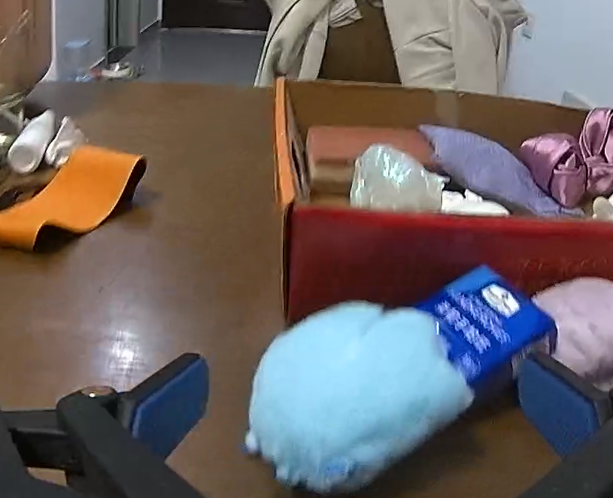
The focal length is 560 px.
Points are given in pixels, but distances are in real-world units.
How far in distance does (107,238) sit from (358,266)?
17.5 centimetres

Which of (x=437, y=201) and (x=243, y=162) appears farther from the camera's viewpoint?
(x=243, y=162)

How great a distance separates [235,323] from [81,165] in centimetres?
18.8

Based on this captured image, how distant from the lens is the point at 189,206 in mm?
394

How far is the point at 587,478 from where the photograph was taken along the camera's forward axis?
2.62 inches

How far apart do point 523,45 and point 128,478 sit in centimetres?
206.0

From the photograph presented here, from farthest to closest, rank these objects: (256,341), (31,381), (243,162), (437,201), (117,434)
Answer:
(243,162) → (437,201) → (256,341) → (31,381) → (117,434)

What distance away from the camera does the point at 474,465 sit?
0.22 m

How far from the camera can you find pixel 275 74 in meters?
1.11

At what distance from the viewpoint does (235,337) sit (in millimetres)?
283

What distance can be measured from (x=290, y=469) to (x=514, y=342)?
11.1 centimetres

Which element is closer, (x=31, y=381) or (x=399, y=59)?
(x=31, y=381)

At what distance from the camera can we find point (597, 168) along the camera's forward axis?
0.43 metres

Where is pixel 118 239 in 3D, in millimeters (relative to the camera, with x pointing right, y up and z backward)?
(-122, 5, -350)

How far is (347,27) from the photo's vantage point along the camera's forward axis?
3.608ft

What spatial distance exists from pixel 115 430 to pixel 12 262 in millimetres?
276

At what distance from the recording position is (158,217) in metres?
0.38

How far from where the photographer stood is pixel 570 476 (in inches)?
2.68

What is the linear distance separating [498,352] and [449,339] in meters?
0.02

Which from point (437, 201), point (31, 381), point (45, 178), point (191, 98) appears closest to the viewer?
point (31, 381)

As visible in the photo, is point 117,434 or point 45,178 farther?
point 45,178

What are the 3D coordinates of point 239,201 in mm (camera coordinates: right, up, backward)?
(-49, 34, -406)

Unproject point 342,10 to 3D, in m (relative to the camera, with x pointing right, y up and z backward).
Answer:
(0.067, 0.489, -1.084)
